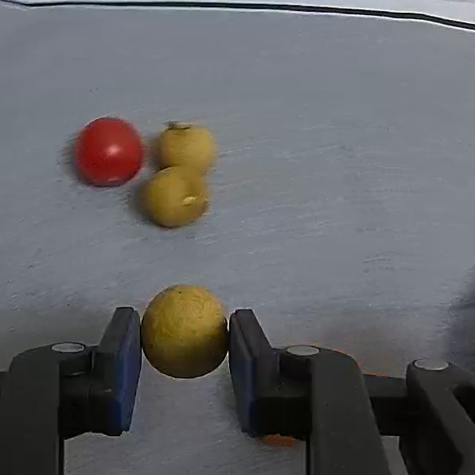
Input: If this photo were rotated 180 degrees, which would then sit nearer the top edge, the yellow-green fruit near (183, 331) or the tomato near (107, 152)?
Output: the yellow-green fruit
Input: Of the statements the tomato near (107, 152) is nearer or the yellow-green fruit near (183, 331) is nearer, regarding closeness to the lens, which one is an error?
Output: the tomato is nearer
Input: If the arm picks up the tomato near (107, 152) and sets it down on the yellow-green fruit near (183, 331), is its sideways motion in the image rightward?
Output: yes
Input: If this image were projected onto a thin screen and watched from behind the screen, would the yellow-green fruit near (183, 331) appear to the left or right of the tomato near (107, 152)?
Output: left
